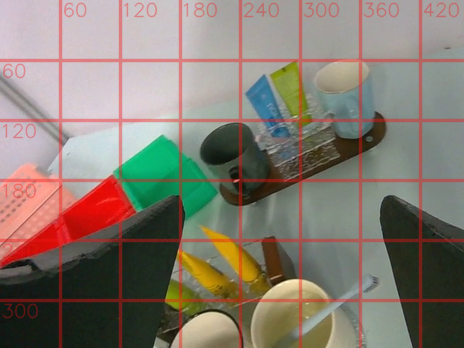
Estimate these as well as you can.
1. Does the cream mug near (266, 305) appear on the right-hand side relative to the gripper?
no
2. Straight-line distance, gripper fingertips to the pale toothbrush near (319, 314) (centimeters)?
23 centimeters
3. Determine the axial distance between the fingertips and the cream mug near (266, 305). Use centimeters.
3 centimeters
